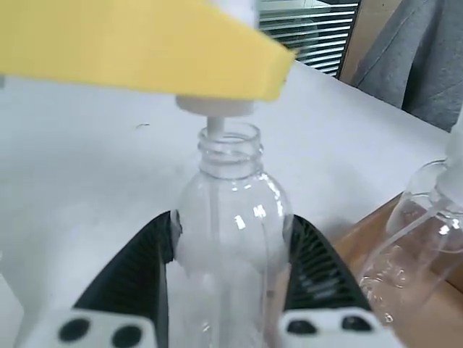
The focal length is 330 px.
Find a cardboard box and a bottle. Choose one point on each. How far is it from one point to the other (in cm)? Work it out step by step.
Cardboard box: at (438, 325), depth ≈ 23.0 cm
Bottle: at (232, 217), depth ≈ 11.2 cm
Gap in the image plane ≈ 16.9 cm
Depth gap = 23.0 - 11.2 = 11.8 cm
Total distance = √(gap in the image plane² + depth gap²) = √(16.9² + 11.8²) = 20.6 cm
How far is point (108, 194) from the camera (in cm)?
28.7
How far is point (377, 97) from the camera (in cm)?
51.5
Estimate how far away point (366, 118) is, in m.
0.456
